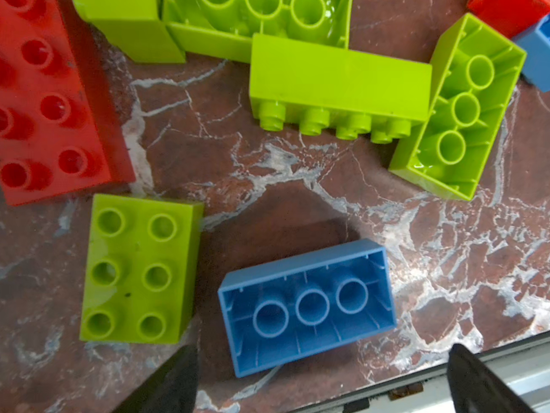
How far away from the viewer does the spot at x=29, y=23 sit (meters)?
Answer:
0.103 meters
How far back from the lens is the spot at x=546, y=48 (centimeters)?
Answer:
10.4 centimeters
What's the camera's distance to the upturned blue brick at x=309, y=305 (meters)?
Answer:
0.117 meters
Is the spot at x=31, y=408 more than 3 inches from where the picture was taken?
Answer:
yep
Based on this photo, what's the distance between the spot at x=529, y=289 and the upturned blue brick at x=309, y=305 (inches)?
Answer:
4.9 inches
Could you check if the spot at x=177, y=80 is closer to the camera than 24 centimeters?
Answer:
yep
